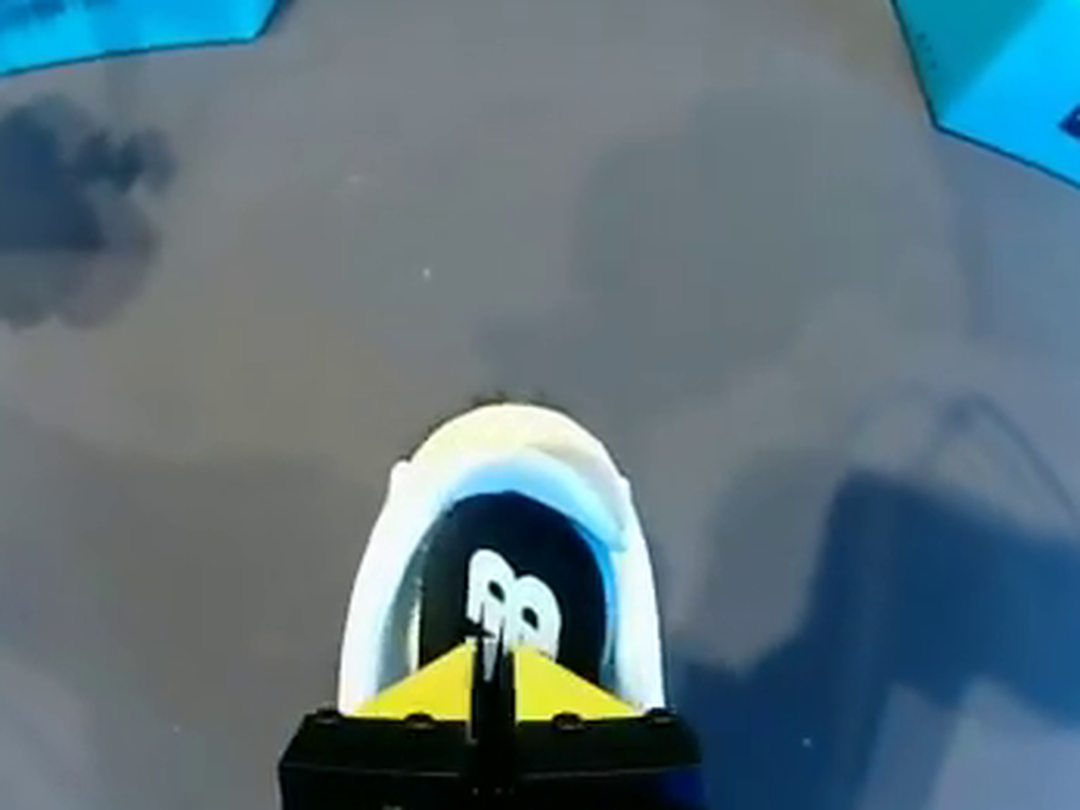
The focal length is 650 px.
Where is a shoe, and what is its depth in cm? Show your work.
Pixel: (504, 538)
Edges: (364, 557), (647, 557)
Apparent size = 647 - 364 = 283 px
Physical size ≈ 7.3 cm
Distance = focal length * physical size / apparent size = 650 * 7.3 / 283 = 16.8 cm
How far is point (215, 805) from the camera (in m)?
0.229
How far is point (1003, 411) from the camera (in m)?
0.267
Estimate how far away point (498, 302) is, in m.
0.279
